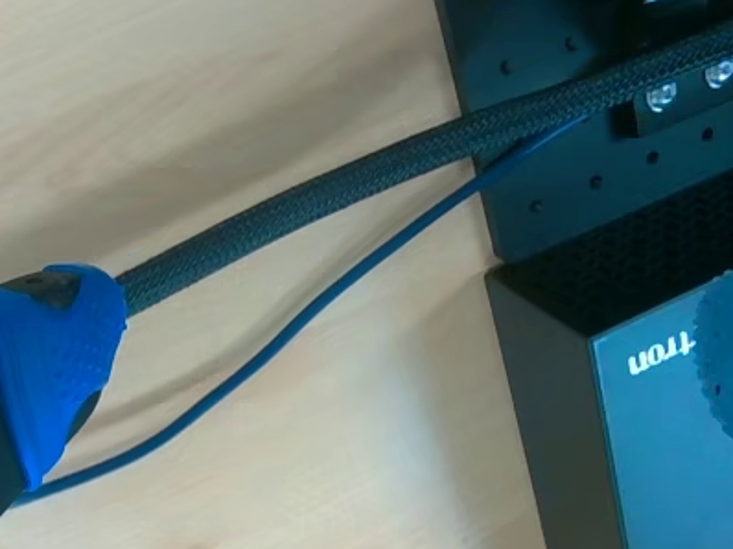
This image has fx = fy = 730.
Operator: Camera distance of the surface at (378, 430)? Use mm.
Robot: 319 mm
Operator: Guess how far the surface at (514, 8) is from the lens. Use mm.
Robot: 274 mm
Operator: Tell me the distance from the viewpoint to the surface at (232, 319). Use mm.
Robot: 280 mm
Operator: Is the surface at (667, 253) less than 150 mm from the camera? Write 1 for yes and 0 for no.
Robot: 0
Operator: Depth reading at the surface at (240, 139)? Use mm.
Robot: 260 mm
